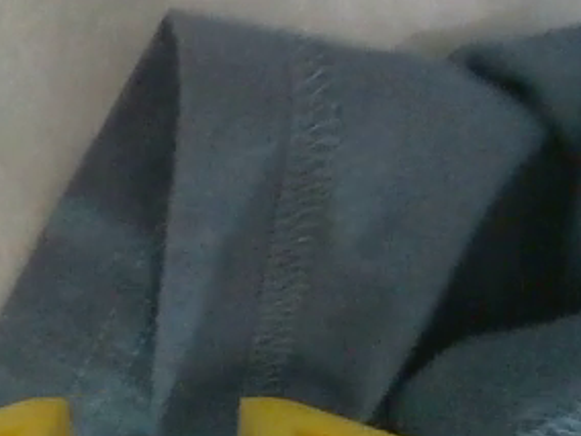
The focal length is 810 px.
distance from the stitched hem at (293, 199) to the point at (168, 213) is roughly 17 millimeters
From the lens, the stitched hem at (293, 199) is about 110 millimeters away.
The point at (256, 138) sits 106 millimeters from the camera.
